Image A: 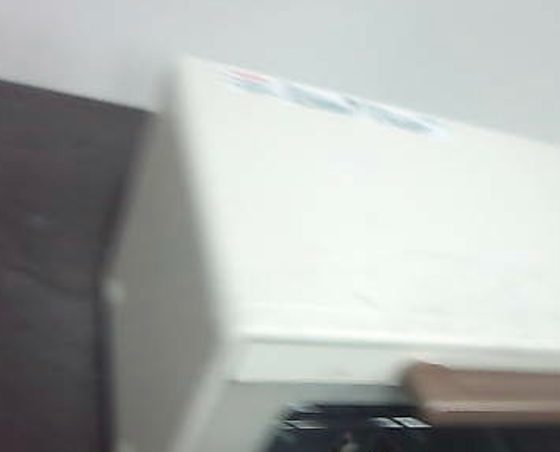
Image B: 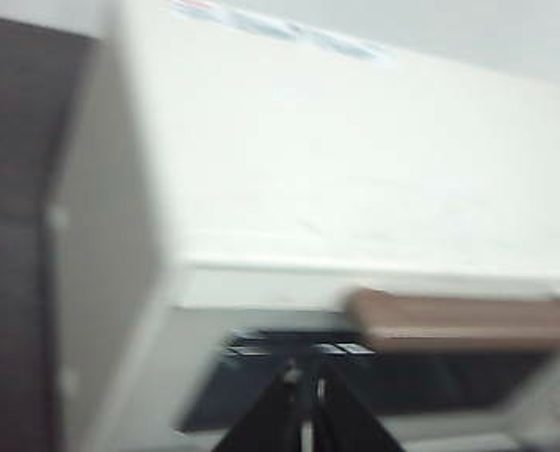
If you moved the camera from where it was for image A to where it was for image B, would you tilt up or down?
Down

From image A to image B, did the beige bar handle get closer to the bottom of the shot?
No

